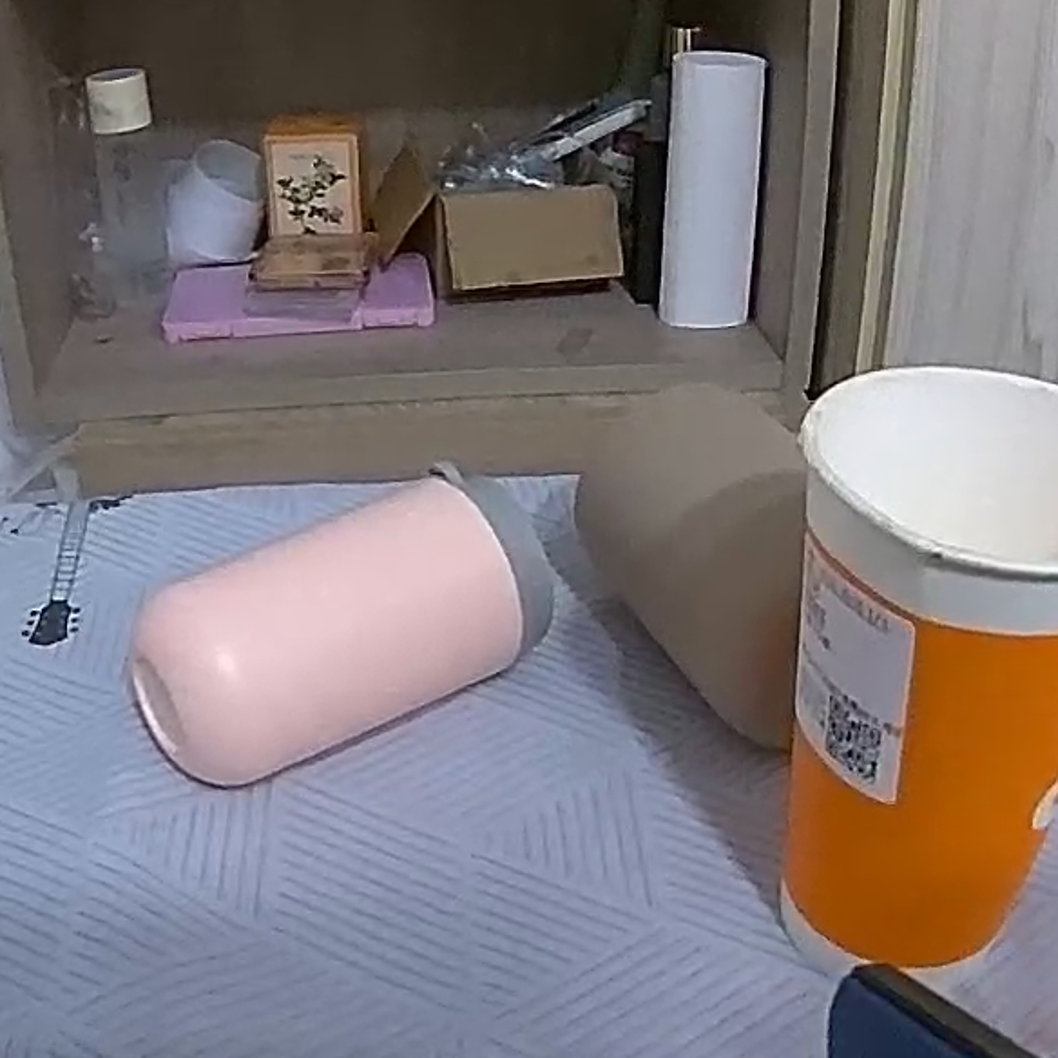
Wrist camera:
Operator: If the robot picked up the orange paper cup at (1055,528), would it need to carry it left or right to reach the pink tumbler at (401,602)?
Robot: left
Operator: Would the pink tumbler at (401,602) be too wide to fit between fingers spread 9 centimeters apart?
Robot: No.
